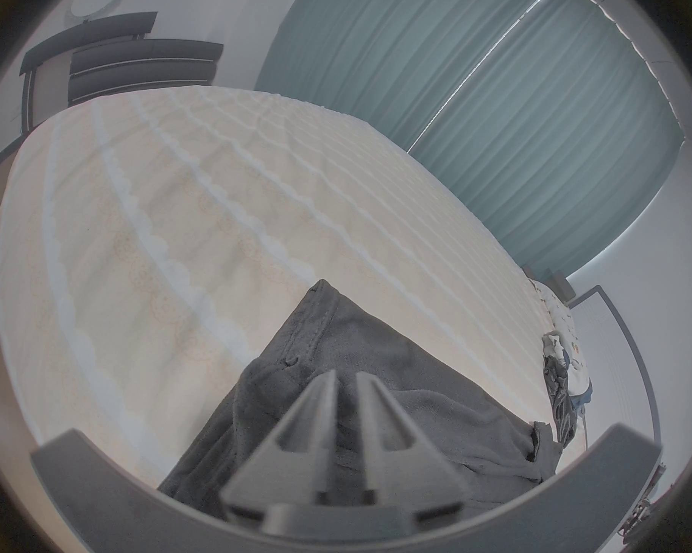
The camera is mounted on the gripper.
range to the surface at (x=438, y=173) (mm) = 1259
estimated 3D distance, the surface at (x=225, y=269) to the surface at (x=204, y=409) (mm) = 89
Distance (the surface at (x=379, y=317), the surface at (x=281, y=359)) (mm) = 101
